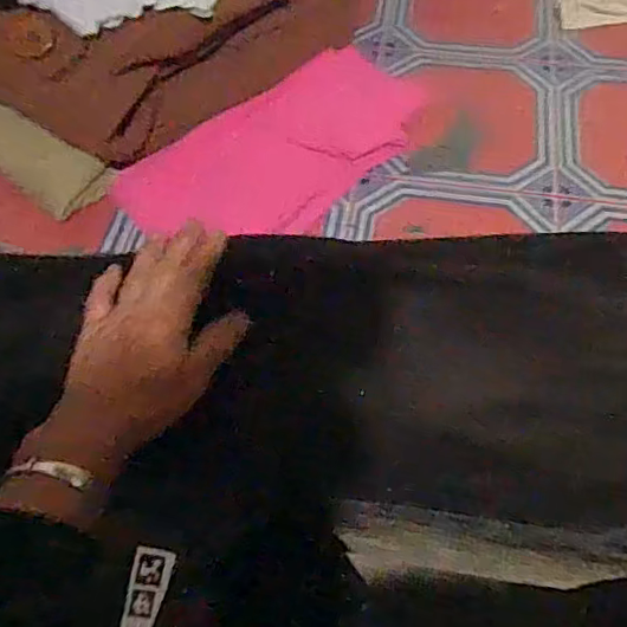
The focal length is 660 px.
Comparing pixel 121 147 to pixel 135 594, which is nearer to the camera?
pixel 135 594

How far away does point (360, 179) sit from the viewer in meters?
0.539

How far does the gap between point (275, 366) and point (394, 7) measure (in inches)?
16.28

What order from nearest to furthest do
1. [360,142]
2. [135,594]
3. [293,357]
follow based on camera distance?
[135,594] → [293,357] → [360,142]

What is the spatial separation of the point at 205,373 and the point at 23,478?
4.65 inches

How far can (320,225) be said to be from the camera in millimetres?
521

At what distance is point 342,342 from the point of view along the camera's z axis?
1.677 feet

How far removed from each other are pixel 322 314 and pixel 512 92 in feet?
0.912

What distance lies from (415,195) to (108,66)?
24.9 centimetres

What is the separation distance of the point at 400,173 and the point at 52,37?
10.75 inches

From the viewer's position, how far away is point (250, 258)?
47.1cm

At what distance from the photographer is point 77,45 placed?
0.465 m

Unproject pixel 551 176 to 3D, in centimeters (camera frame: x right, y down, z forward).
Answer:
(20.1, -11.5, 53.6)

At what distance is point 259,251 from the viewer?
1.552 feet

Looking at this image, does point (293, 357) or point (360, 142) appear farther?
point (360, 142)

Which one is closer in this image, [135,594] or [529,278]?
[135,594]

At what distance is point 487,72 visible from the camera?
594 mm

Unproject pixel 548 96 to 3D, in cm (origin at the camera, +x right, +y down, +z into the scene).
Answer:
(21.6, -20.0, 58.0)

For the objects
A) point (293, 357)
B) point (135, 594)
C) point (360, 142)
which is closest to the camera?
point (135, 594)

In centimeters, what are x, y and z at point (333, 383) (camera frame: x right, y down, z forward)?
(1.6, 5.2, 51.2)

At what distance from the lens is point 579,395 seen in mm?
526

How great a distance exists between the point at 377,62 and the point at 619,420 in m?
0.382

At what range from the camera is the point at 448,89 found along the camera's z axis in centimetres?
57.9
